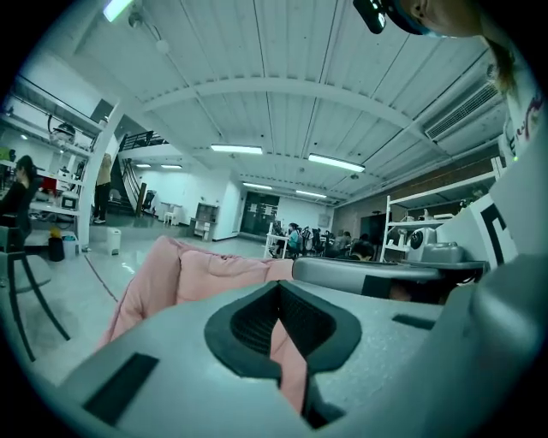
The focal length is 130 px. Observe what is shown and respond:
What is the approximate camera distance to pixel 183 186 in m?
4.113

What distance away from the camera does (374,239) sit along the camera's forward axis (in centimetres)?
266.3

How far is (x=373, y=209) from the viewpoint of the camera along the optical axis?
3360mm

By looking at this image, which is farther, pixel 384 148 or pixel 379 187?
pixel 379 187

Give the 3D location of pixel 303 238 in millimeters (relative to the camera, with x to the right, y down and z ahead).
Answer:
(868, 642, 3743)

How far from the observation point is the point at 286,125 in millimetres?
2157

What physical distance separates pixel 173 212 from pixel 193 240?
137.5 cm

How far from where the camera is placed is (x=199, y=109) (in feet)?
6.108

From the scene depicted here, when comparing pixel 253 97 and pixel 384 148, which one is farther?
pixel 384 148

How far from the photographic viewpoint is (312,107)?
63.79 inches

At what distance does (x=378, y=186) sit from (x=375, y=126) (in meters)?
2.275

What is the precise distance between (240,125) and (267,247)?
9.747ft

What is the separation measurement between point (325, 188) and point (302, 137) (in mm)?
2827

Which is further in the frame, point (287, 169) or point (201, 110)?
point (287, 169)

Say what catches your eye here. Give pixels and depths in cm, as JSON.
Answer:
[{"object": "sofa", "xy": [198, 275], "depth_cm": 44.1}]

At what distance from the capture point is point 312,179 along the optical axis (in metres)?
4.382

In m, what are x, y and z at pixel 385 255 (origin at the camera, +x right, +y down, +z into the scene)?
(2.431, 0.848, 2.248)

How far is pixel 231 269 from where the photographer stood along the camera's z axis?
491 millimetres
